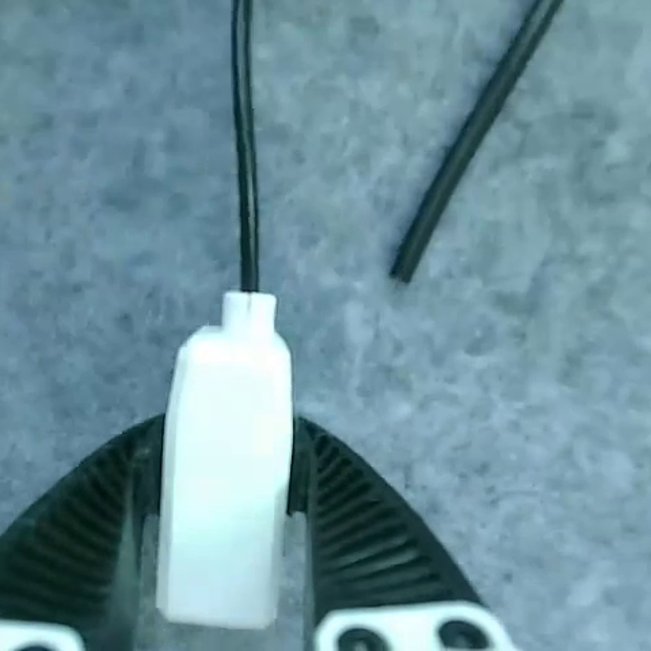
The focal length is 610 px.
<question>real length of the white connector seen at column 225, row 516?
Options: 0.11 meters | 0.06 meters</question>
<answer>0.06 meters</answer>
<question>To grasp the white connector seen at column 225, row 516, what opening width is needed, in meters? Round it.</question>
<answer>0.02 meters</answer>
